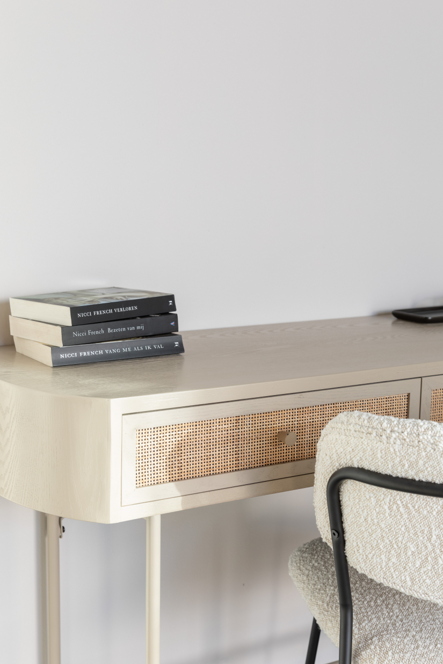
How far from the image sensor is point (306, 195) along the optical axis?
64.0 inches

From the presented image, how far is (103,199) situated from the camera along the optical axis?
137 cm

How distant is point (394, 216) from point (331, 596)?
978 millimetres

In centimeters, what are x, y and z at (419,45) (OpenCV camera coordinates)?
(46, -66, 176)

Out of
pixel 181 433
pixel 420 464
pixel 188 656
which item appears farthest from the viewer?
pixel 188 656

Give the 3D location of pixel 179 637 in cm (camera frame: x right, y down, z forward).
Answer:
(-9, 64, 154)

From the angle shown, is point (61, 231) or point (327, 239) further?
point (327, 239)

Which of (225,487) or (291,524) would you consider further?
(291,524)

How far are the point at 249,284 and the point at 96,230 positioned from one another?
0.36m

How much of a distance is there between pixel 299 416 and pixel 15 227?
593mm

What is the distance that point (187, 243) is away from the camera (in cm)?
148

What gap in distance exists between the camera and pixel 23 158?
1284 millimetres

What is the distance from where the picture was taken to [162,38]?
4.59ft

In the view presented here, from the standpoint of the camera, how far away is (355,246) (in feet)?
5.62

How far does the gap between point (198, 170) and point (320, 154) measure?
1.03 ft

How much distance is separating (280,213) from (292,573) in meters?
0.76

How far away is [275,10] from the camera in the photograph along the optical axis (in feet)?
5.02

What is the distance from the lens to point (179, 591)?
1536mm

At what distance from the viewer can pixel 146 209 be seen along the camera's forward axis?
4.66 feet

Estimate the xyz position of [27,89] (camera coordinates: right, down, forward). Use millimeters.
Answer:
(-331, -412, 1274)

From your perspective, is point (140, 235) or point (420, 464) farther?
point (140, 235)

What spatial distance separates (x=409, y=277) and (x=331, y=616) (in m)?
0.97

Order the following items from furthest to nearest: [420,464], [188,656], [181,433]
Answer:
[188,656] → [181,433] → [420,464]
